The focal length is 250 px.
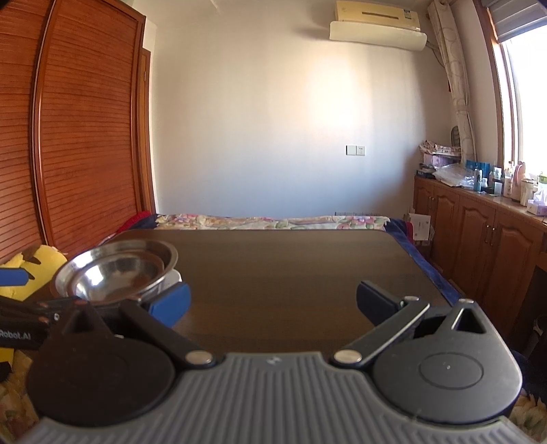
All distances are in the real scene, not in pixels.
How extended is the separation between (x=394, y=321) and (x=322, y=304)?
25.1cm

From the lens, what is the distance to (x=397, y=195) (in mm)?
2142

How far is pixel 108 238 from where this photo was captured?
1083 mm

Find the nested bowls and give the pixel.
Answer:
(116,270)

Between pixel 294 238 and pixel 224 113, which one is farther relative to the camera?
pixel 224 113

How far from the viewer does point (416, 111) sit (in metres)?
1.90

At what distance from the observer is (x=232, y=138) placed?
7.088 ft

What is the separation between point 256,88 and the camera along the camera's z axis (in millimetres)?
2015

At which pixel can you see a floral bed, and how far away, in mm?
(274, 220), 1548 mm

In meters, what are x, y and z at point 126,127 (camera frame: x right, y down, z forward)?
(-0.842, -0.543, 1.169)

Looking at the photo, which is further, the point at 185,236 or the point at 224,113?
the point at 224,113

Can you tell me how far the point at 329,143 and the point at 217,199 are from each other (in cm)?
114.6

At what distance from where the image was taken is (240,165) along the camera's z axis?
2.22 metres

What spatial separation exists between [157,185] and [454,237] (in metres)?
2.65

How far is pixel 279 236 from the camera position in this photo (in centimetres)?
54.8

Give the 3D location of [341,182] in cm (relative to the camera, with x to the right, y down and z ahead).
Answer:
(58.0, -37.0, 217.4)

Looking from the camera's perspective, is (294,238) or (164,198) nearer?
(294,238)

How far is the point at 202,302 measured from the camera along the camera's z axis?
31.6 centimetres

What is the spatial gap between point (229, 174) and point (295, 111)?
819mm
